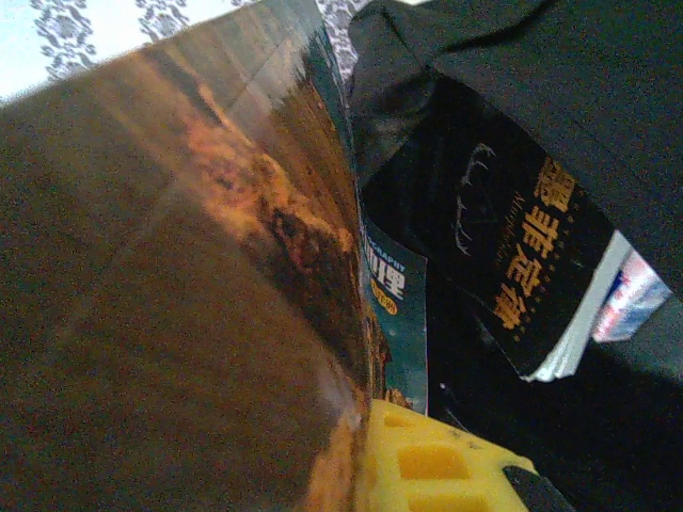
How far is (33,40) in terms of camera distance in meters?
0.58

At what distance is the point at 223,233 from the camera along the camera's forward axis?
59 mm

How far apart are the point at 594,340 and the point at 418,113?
0.651 feet

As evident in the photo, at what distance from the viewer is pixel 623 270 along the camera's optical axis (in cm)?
23.0

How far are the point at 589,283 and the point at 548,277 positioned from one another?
28 mm

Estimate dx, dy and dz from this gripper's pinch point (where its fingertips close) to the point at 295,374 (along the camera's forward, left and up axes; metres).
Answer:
(-0.029, 0.008, 0.018)

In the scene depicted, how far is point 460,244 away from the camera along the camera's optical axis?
1.105 ft

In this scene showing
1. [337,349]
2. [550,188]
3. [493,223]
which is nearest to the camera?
[337,349]

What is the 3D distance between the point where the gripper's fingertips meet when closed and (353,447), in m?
0.02

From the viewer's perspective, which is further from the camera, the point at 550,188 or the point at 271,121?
the point at 550,188

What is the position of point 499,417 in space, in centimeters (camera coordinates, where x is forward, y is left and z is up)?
(32.1, -12.2, -12.1)

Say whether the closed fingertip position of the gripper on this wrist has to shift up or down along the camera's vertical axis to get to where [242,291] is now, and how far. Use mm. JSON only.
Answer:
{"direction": "up", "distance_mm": 31}

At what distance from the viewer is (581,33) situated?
205 mm

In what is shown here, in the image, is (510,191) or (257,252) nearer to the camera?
(257,252)

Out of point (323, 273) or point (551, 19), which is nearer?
point (323, 273)

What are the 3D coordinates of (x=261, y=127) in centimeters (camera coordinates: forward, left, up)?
(7.7, 1.5, 2.5)

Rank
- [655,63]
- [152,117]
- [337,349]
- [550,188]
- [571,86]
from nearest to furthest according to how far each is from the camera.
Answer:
[152,117], [337,349], [655,63], [571,86], [550,188]

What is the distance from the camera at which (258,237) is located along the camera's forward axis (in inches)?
2.58

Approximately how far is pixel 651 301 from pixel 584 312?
1.57 inches

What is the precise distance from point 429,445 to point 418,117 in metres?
0.28

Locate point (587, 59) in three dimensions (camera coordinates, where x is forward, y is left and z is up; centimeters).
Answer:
(19.9, -11.8, 9.7)

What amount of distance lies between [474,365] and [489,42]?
23.6 centimetres

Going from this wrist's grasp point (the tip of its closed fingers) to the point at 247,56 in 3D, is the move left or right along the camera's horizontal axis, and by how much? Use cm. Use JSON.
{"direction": "left", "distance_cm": 1.9}

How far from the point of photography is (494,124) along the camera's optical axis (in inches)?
11.15

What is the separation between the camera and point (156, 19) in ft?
2.00

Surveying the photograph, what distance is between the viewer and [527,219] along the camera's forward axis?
264 millimetres

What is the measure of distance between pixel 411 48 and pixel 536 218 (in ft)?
0.51
